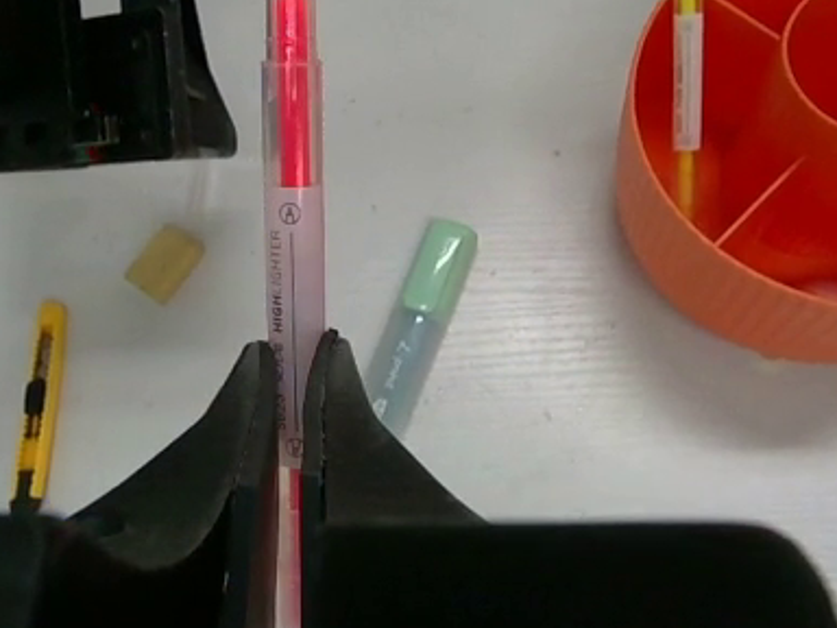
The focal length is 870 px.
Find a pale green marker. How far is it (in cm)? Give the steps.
Position in the image: (413, 334)
Edges: (392, 314), (442, 335)
Span in pixels = √((442 − 392)² + (335 − 314)²) = 54 px
Real span ≈ 2.4 cm
Depth = focal length × real span / span in pixels = 870 × 2.4 / 54 = 38.7 cm
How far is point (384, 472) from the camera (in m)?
0.088
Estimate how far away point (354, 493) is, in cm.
8.2
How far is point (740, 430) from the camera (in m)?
0.335
